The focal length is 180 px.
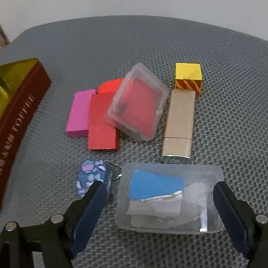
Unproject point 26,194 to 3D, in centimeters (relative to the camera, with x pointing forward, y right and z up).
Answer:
(17.0, -12.7, -6.7)

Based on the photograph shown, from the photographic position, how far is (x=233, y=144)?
0.525ft

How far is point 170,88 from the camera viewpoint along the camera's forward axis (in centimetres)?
20.9

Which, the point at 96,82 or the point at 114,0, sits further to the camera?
the point at 114,0

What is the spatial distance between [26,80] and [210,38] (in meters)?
0.312

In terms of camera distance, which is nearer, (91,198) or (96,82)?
(91,198)

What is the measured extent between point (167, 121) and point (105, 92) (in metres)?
0.087

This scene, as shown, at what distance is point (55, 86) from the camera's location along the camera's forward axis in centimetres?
25.6

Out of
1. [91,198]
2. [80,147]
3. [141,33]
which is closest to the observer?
[91,198]

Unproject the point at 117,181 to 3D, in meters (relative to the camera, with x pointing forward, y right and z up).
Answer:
(0.161, -0.016, -0.043)

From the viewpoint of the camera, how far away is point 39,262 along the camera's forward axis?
0.127 m

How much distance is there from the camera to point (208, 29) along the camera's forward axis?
0.284 meters

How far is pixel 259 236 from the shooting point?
5.3 centimetres

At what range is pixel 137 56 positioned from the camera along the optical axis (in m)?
0.256

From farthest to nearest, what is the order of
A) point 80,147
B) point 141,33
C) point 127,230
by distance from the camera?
point 141,33 > point 80,147 > point 127,230

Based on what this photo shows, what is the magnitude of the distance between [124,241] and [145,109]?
0.413 ft

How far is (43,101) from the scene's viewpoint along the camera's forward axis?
0.243 metres

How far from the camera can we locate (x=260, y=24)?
250mm

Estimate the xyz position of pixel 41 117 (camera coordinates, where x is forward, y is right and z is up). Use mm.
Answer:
(226, -131, 23)

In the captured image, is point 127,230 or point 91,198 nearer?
point 91,198

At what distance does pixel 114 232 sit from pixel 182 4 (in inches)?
16.19
